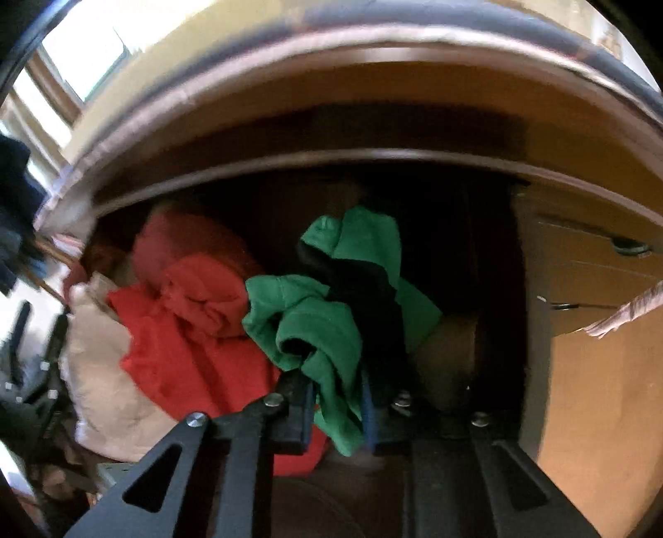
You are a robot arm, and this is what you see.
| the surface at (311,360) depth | 92 mm |
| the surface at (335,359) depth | 94 mm |
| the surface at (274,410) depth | 67 mm |
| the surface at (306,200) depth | 228 mm |
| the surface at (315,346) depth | 96 mm |
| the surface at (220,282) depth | 150 mm |
